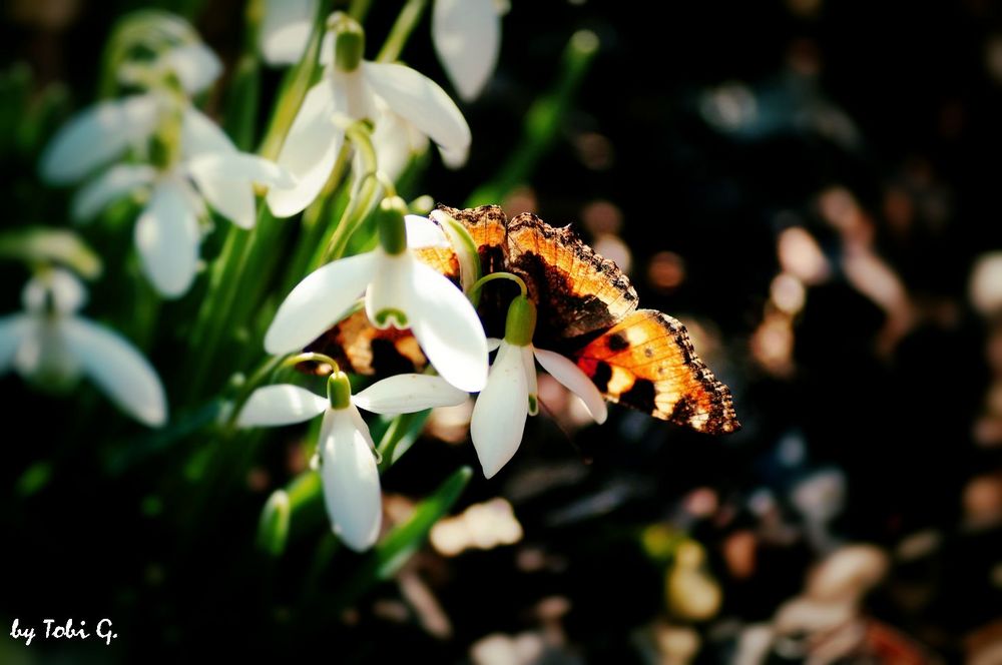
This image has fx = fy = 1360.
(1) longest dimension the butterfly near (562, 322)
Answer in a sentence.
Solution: I'd put the butterfly near (562, 322) at 0.041 metres.
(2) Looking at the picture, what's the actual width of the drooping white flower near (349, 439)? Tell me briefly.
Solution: 0.023 metres wide.
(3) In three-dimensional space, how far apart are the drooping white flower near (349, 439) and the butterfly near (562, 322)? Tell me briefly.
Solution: roughly 0.026 metres
